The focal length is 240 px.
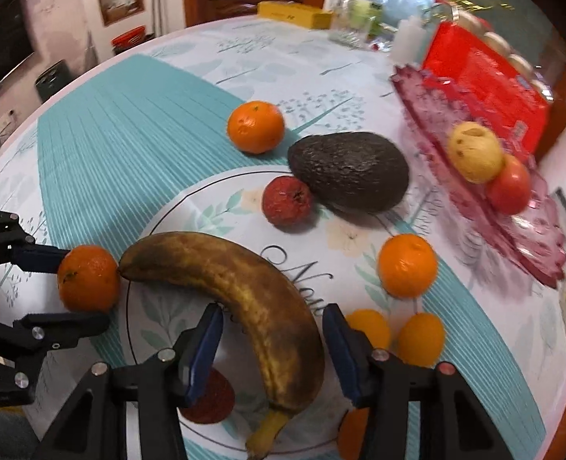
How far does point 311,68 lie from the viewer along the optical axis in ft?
0.912

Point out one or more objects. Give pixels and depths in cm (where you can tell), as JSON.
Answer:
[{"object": "pink fruit dish", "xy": [506, 228]}, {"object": "browned banana", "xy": [240, 301], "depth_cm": 10.6}]

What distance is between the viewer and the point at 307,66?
28.0cm

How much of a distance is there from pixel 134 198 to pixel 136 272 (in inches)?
2.85

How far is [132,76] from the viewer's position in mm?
249

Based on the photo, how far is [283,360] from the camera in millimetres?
97

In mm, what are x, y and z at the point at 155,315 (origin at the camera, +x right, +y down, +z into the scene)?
(-76, 50, 121)

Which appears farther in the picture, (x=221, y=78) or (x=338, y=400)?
(x=221, y=78)

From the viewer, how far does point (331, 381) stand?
4.55 inches

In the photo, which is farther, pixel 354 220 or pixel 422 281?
pixel 354 220

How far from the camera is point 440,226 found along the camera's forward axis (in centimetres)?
17.7

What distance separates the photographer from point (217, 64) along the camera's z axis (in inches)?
10.39

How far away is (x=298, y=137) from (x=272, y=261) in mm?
117

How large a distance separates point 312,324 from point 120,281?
0.389 ft

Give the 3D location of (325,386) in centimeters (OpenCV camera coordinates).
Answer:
(2.6, 8.9, 11.4)

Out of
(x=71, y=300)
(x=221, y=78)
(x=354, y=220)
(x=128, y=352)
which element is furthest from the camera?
(x=221, y=78)

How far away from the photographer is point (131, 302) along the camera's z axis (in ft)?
0.400

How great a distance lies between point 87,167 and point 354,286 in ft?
0.831
